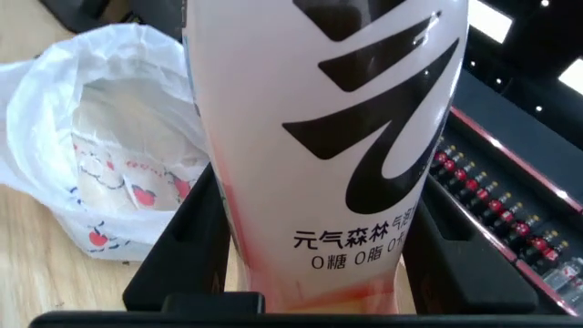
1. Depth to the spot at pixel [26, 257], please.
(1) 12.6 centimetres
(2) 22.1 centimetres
(2)
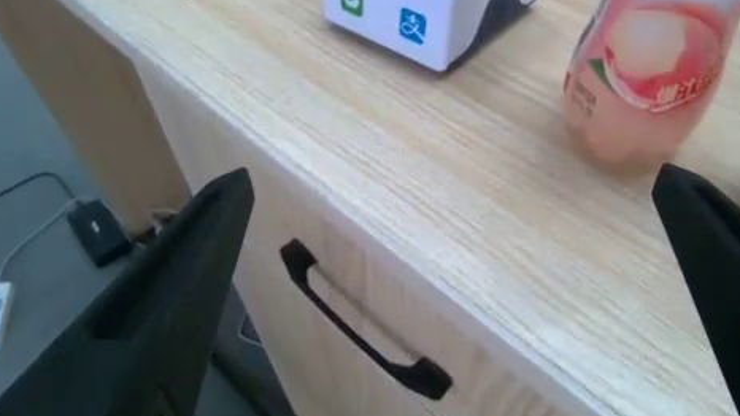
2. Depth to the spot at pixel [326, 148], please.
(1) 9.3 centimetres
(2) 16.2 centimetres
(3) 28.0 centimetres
(3)
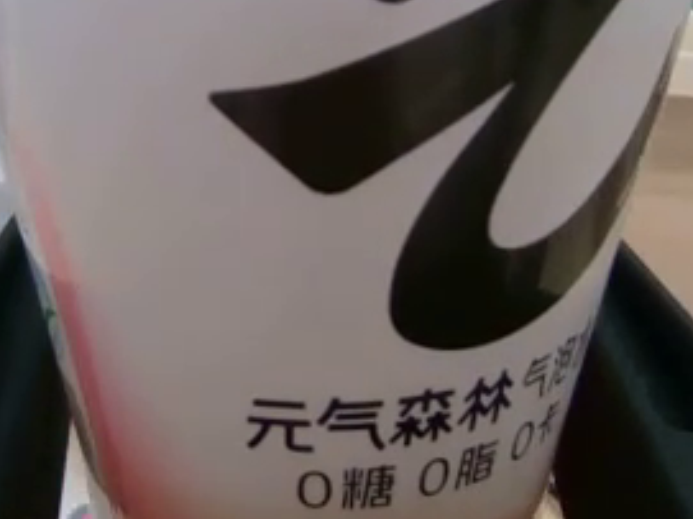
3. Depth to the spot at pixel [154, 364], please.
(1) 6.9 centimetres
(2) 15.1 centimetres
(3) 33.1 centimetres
(1)
